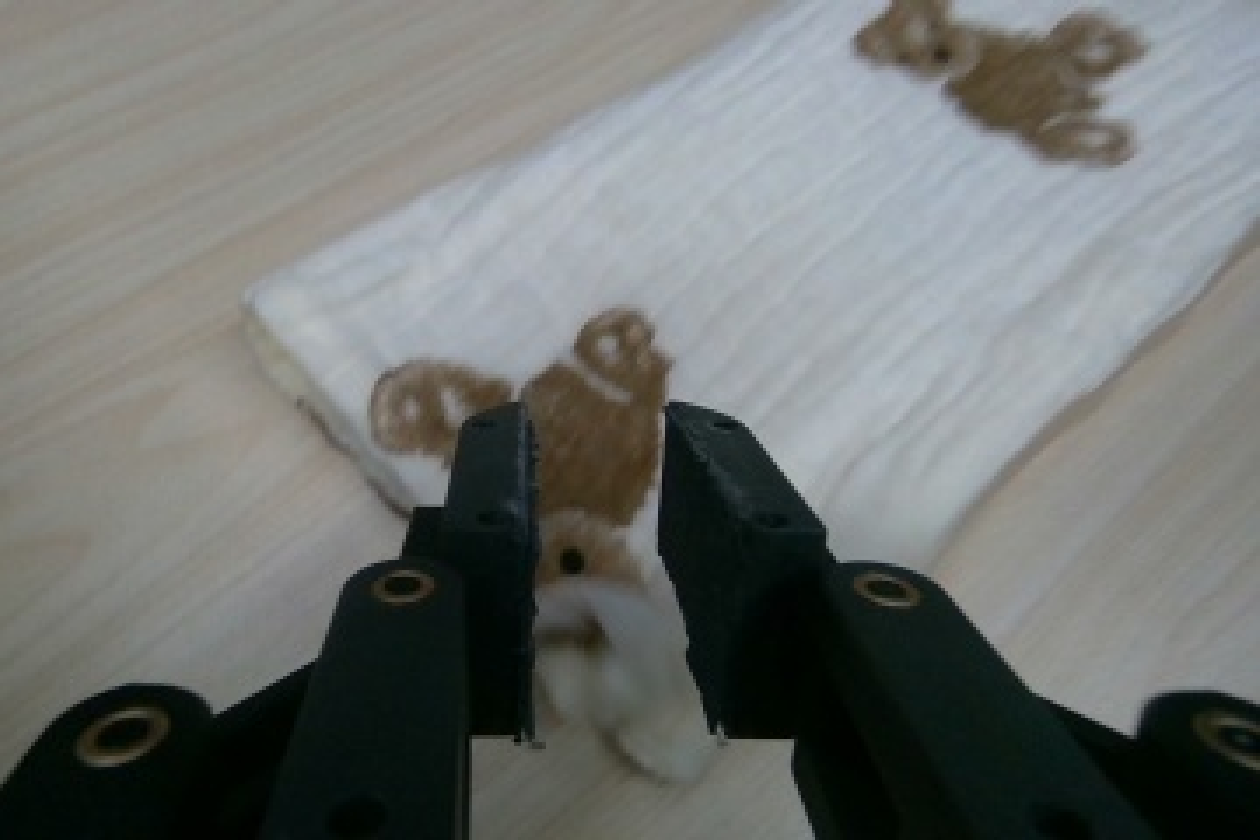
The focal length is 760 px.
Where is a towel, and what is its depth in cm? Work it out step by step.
Position in the image: (869, 236)
Edge pixels: (260, 283), (1205, 283)
Apparent size = 1205 - 260 = 945 px
Physical size ≈ 22.8 cm
Distance = focal length × physical size / apparent size = 760 × 22.8 / 945 = 18.3 cm
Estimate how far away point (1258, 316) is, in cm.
17.6
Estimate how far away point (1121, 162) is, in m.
0.20
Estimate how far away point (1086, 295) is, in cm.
18.0
